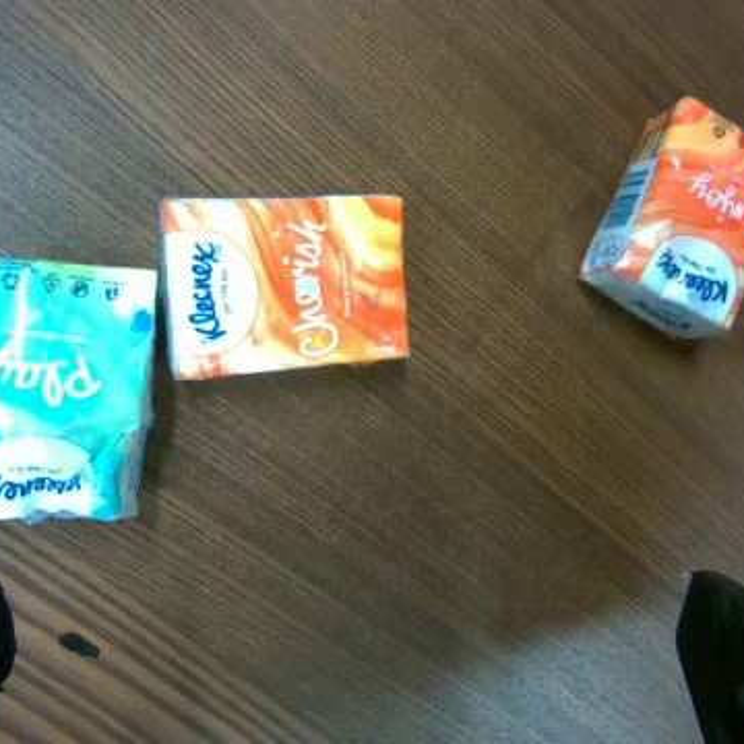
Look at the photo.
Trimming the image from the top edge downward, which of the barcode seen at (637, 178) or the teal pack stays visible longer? the teal pack
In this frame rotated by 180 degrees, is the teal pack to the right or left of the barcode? right
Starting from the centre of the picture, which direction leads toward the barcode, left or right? right
